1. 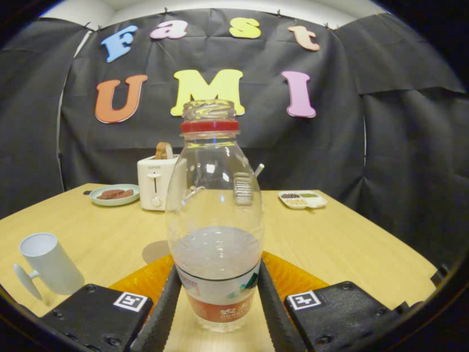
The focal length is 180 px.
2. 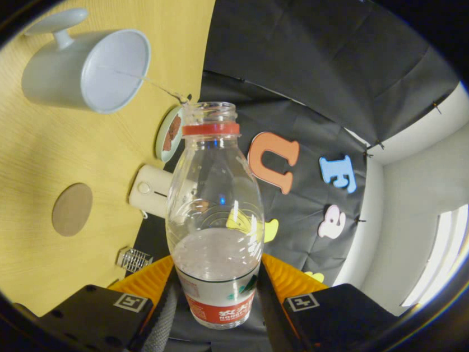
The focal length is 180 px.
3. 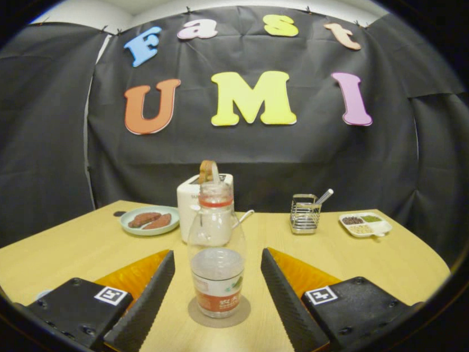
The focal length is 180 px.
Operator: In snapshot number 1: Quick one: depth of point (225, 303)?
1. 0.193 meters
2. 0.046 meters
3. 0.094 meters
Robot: 3. 0.094 meters
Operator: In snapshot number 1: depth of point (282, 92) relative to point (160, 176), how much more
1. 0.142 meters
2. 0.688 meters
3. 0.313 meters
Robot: 3. 0.313 meters
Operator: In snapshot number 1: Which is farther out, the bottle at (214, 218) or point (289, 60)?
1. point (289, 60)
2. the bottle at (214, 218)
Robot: 1. point (289, 60)
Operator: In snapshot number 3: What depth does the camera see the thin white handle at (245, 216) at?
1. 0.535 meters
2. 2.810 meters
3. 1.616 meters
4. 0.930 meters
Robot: 1. 0.535 meters
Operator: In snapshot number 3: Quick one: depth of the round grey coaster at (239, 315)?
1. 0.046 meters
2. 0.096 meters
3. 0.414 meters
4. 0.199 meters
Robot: 4. 0.199 meters
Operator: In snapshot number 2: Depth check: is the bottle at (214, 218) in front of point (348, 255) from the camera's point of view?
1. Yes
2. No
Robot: 1. Yes
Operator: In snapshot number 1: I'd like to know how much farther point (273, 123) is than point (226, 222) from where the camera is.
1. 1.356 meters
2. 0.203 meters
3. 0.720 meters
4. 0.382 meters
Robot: 3. 0.720 meters
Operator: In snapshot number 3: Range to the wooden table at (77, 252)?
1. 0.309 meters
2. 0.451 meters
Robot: 1. 0.309 meters
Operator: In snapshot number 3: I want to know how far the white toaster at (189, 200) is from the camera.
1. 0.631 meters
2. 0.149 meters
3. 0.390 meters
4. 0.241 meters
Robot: 3. 0.390 meters
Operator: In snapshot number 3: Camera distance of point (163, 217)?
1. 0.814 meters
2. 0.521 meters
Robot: 2. 0.521 meters
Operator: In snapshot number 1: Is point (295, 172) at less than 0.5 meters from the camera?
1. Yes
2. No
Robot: 2. No
